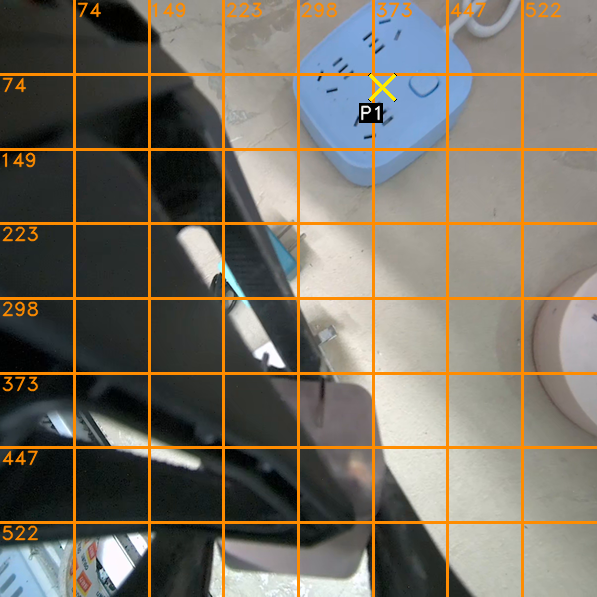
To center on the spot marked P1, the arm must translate right.
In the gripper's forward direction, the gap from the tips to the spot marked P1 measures 19 cm.
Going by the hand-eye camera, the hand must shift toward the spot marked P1 up.
